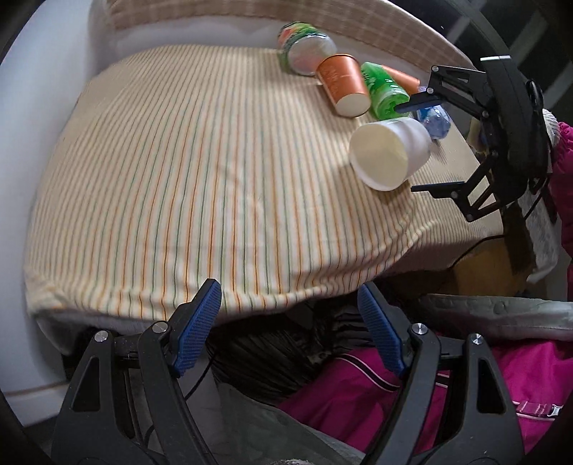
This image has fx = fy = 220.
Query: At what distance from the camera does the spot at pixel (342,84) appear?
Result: It's about 23.7 cm away.
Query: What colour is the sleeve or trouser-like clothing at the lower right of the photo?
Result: The clothing at the lower right is bright pink or magenta.
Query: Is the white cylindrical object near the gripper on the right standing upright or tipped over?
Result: Tipped over
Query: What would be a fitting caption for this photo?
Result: A black gripper reaches in from the right beside a white cylindrical object on a striped surface, with colourful cans or cups nearby.
